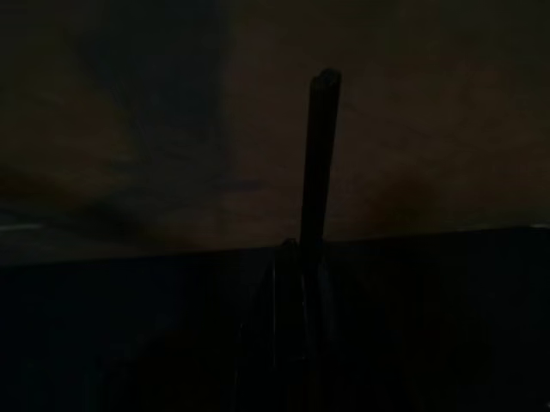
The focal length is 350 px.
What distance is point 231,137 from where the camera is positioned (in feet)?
0.790

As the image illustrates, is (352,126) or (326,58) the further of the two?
(352,126)

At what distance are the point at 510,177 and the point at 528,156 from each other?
0.054m

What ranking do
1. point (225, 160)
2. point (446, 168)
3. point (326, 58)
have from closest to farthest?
point (326, 58)
point (225, 160)
point (446, 168)

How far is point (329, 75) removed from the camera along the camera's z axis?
8.0 centimetres

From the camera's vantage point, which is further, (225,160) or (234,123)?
(225,160)

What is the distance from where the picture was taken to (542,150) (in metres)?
0.314

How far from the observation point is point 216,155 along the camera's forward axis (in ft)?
0.868

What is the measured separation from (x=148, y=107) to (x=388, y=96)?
14.4 cm

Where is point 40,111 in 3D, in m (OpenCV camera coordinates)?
(-0.132, -0.051, 0.197)

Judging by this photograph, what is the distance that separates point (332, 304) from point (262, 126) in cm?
17.0

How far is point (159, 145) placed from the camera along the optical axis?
0.243 metres

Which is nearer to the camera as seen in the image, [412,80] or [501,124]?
[412,80]

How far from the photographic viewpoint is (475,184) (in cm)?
38.4

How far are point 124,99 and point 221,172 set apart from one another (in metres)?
0.116

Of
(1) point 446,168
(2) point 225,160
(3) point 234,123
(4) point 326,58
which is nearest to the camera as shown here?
(4) point 326,58

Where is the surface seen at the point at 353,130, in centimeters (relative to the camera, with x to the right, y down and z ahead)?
(5.8, -5.1, 25.1)

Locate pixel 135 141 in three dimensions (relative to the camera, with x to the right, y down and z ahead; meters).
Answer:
(-0.094, -0.041, 0.235)

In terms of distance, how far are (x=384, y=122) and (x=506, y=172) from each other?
20.4cm

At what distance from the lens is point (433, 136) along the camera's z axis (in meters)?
0.268

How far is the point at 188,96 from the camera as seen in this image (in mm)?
194

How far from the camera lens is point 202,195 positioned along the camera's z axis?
348 millimetres

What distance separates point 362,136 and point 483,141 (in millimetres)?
108
